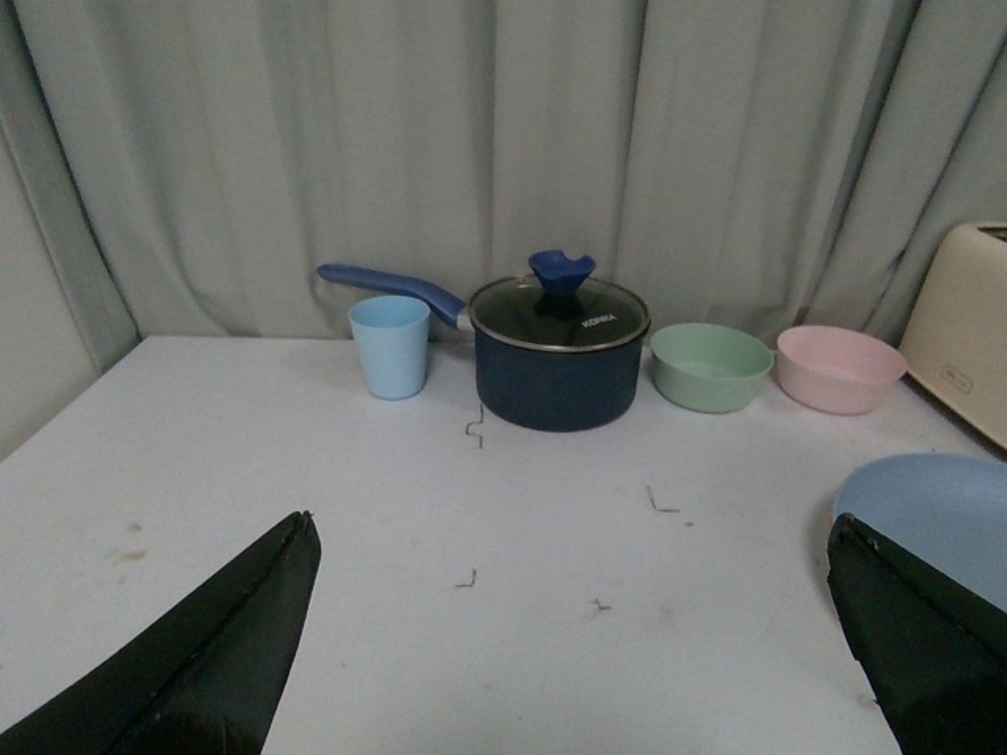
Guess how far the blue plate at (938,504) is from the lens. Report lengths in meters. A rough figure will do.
0.48 meters
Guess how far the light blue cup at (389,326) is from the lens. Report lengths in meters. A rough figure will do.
0.63 meters
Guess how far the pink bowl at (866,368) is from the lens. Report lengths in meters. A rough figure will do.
0.65 meters
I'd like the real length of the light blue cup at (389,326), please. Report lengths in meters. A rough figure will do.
0.10 meters
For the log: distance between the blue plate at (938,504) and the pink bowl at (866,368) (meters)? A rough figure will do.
0.21 meters
